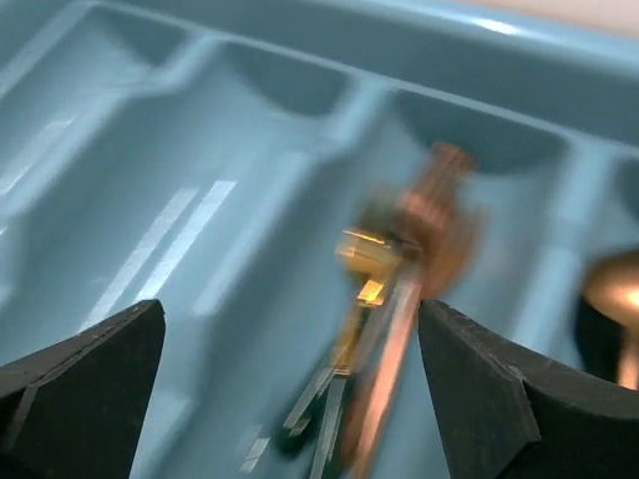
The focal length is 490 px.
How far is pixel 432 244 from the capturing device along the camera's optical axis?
26.4cm

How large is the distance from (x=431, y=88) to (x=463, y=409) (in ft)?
0.654

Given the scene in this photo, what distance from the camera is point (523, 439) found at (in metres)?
0.076

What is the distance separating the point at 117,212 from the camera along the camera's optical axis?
10.93 inches

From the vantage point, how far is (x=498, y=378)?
0.087m

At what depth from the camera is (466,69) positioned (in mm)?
246

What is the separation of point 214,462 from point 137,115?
0.630 feet

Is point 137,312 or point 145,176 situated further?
point 145,176

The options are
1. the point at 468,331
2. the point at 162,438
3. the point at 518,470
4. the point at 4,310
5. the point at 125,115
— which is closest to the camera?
the point at 518,470

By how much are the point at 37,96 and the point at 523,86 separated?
1.020 ft

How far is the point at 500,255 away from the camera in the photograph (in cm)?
25.7

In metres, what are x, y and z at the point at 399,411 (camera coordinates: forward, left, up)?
(0.235, -0.039, -0.084)

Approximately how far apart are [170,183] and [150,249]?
0.043m

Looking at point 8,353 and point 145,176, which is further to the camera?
point 145,176

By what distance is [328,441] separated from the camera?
0.740 ft

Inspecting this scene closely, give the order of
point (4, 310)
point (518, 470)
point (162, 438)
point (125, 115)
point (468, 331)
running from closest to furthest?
point (518, 470) → point (468, 331) → point (162, 438) → point (4, 310) → point (125, 115)

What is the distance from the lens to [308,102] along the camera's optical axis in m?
0.315

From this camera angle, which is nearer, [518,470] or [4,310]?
[518,470]

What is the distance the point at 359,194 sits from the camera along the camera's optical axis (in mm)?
269

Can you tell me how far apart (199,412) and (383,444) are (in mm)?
88

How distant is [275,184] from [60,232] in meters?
0.125

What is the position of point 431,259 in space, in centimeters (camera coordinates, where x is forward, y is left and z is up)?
(26.2, -6.0, -1.1)

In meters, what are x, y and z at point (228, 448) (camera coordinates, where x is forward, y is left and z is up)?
(0.222, 0.042, -0.097)
